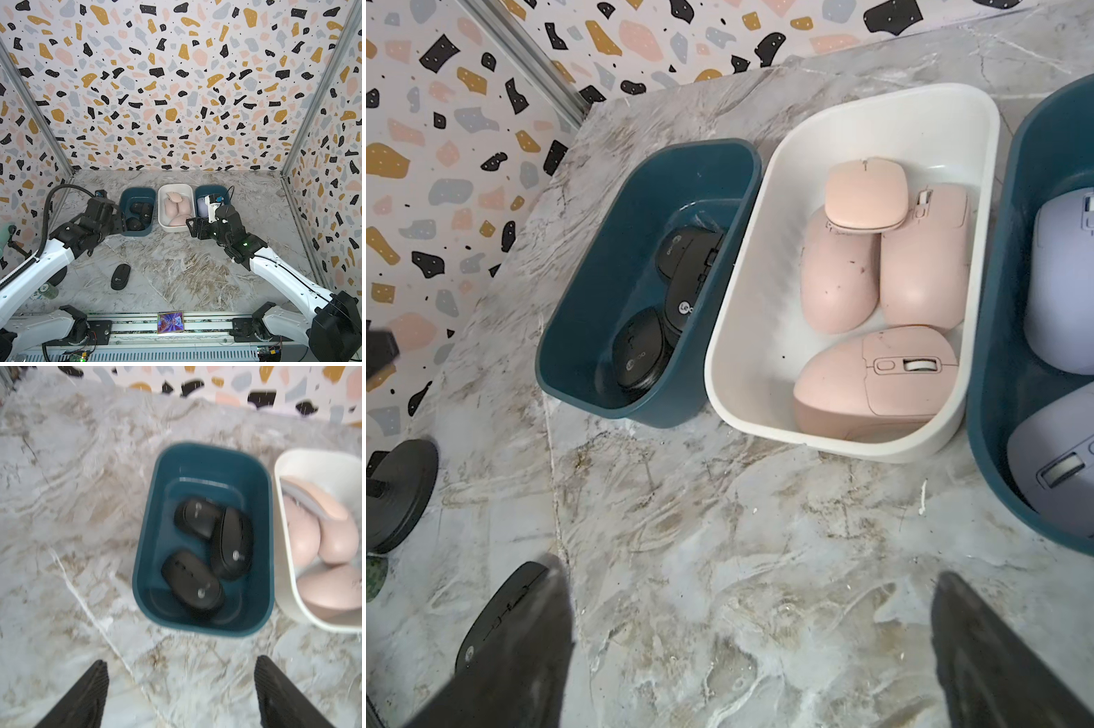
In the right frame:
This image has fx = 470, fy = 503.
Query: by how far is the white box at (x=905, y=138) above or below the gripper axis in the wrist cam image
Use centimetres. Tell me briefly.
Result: I'd say 5.5 cm up.
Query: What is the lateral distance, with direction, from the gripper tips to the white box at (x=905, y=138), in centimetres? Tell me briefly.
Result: 11.2 cm right, roughly.
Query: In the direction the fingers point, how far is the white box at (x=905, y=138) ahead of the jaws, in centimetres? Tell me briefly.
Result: It's 31.5 cm.
